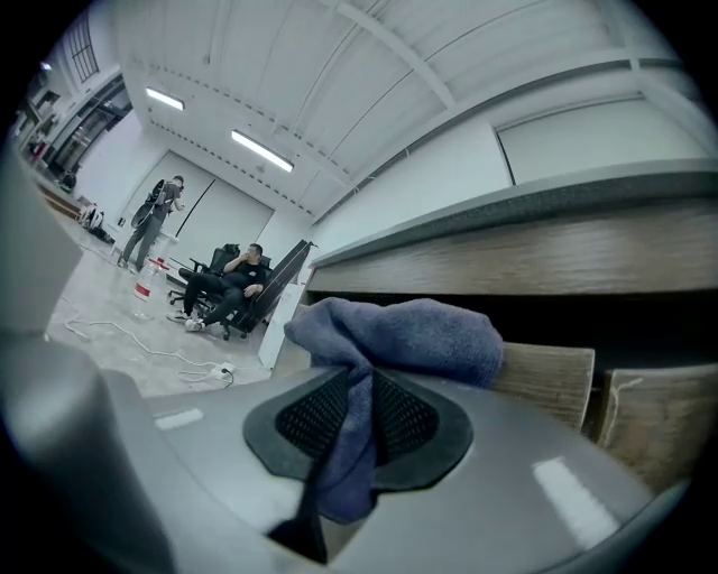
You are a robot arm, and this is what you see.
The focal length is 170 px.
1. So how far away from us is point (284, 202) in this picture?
334.1 cm
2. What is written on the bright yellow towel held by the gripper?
The towel isn't yellow but a plain blue-grey, and no writing can be seen on it.
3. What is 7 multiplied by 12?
Eighty-four
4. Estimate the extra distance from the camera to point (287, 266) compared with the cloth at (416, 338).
225.2 cm
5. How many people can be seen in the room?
Two people
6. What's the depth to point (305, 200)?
323.0 cm
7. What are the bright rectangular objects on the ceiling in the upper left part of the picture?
They are ceiling lights.
